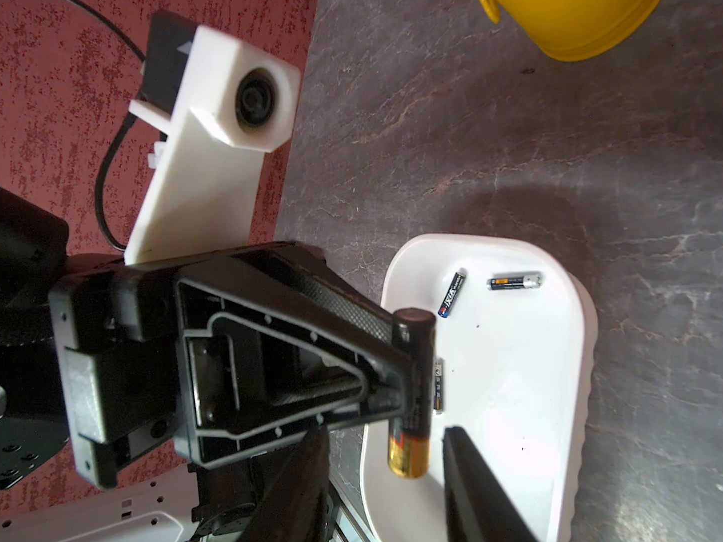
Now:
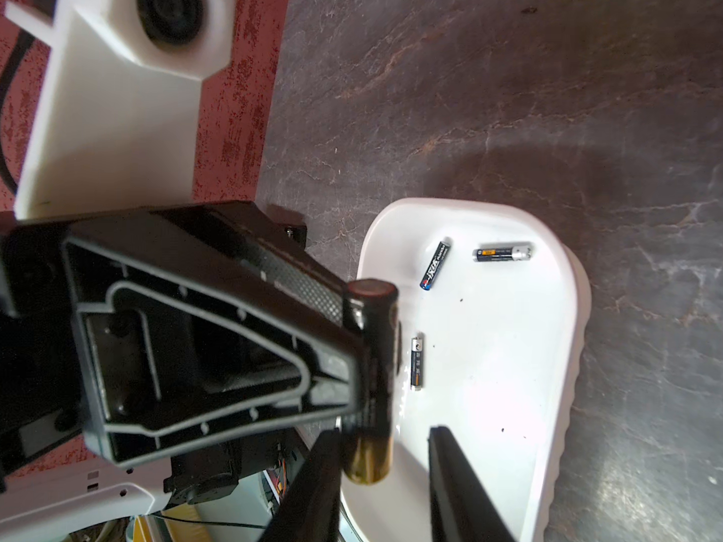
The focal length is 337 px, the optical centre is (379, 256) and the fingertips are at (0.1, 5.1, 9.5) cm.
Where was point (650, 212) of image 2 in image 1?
[644, 243]
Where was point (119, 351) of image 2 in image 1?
[211, 369]
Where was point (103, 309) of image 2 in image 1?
[204, 334]
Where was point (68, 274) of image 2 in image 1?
[178, 307]
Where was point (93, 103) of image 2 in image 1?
[191, 175]
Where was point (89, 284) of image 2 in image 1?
[192, 315]
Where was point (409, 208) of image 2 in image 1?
[428, 243]
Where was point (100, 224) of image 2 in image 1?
[204, 268]
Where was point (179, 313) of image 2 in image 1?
[257, 338]
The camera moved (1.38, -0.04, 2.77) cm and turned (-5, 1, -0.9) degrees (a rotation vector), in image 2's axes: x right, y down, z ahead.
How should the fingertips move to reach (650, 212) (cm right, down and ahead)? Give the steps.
In image 1: (644, 243)
Lens distortion: small
With the camera's turn undone = (644, 243) rotated by (5, -1, 0.9) degrees = (637, 218)
Disparity in x = 637 − 650 = -13 px
Pixels from centre = 637 − 379 = 258 px
Depth = (focal length × move right − pixels from centre × move ahead) / disparity = (337 × 1.38 − 258 × 2.77) / (-13) = (465.06 − 714.66) / (-13) = -249.6 / (-13) = 19.2 cm
Right of the camera ≈ 15.5 cm
Down from the camera ≈ -2.3 cm
From the fingertips = (right, down, depth) − fingertips = (15.5, -2.3, 19.2) − (0.1, 5.1, 9.5) = (15.4, -7.4, 9.7) cm
If I closed now, would that point be between the fingertips? no
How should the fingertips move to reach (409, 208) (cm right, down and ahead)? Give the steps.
In image 1: (428, 243)
Lens distortion: small
With the camera's turn undone = (428, 243) rotated by (5, -1, 0.9) degrees = (423, 214)
Disparity in x = 423 − 409 = 14 px
Pixels from centre = 423 − 379 = 44 px
Depth = (focal length × move right − pixels from centre × move ahead) / disparity = (337 × 1.38 − 44 × 2.77) / 14 = (465.06 − 121.88) / 14 = 343.18 / 14 = 24.5 cm
Right of the camera ≈ 2.2 cm
Down from the camera ≈ -3.3 cm
From the fingertips = (right, down, depth) − fingertips = (2.2, -3.3, 24.5) − (0.1, 5.1, 9.5) = (2.1, -8.4, 15.0) cm
If I closed now, would that point be between the fingertips? no
